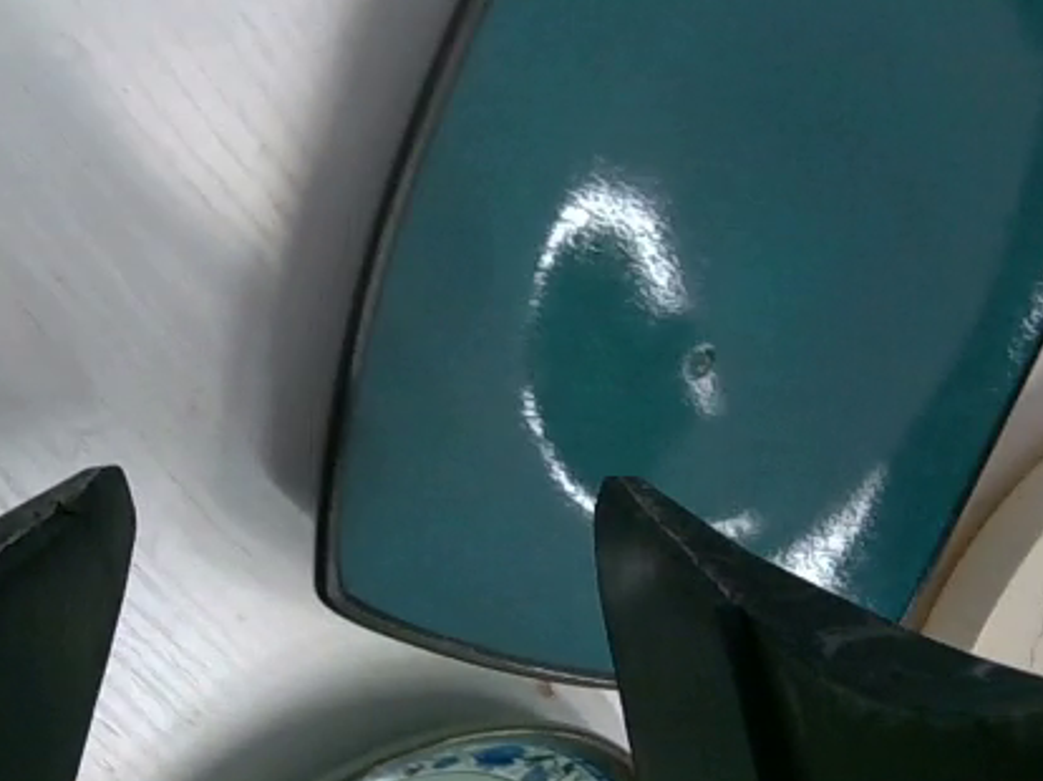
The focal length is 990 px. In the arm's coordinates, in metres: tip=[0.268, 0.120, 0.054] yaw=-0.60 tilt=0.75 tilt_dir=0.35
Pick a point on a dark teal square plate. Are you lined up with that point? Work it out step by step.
Dark teal square plate: pixel (741, 225)
Where the gripper would land if it went straight down: (267, 422)
Error right in the image ≈ 0.092 m
Error up in the image ≈ 0.032 m
Image right, in the arm's axes = (cos(yaw), sin(yaw)) = (cos(-0.60), sin(-0.60)) = (0.825, -0.565)
Image up, in the arm's axes = (-sin(yaw), cos(yaw)) = (0.565, 0.825)
Move = error right × image right + error up × image up = 0.092 × (0.825, -0.565) + 0.032 × (0.565, 0.825) = (0.094, -0.026) m
Goal = tip + move = (0.268, 0.120) + (0.094, -0.026) = (0.362, 0.094) m
Length of the move = √(0.094² + (-0.026)²) = 0.098 m
Lined up (within 0.02 m)? 0.098 ≥ 0.02, so no
